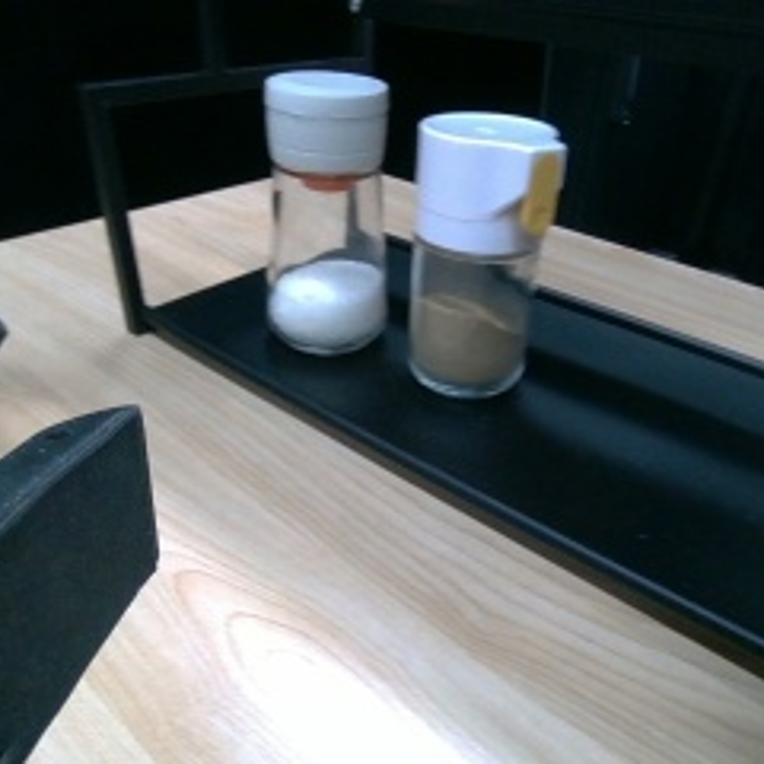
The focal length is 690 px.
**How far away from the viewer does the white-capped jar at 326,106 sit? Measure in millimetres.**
304 mm

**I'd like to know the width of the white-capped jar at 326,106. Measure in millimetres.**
52 mm

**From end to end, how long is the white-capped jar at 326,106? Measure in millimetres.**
139 mm

